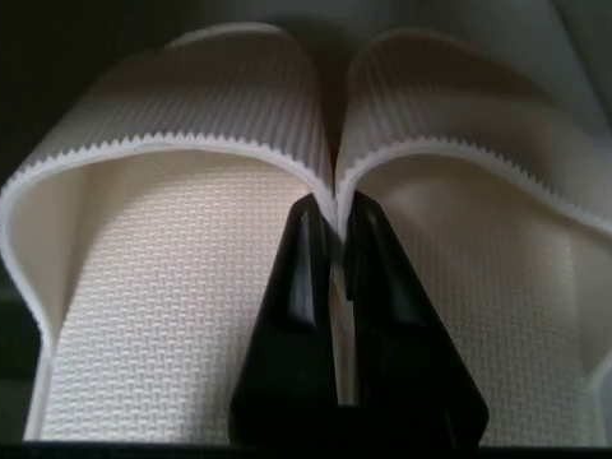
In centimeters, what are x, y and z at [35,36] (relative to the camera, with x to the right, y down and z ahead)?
(-17.4, -12.4, 26.4)

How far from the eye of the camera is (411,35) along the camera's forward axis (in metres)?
0.247

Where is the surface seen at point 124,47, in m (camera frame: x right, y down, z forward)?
(-0.119, -0.119, 0.270)

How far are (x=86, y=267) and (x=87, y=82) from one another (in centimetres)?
13.5

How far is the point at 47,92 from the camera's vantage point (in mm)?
275

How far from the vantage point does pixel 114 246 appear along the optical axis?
203mm

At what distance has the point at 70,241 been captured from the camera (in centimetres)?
22.9

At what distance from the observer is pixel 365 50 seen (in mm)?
252

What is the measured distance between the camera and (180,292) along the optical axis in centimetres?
16.7

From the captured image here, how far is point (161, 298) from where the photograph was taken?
16.8 cm

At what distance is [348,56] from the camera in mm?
272

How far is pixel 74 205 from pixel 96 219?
0.050ft

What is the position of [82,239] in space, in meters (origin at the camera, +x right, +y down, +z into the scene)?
(-0.125, 0.005, 0.232)

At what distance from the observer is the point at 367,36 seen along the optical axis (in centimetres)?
26.6
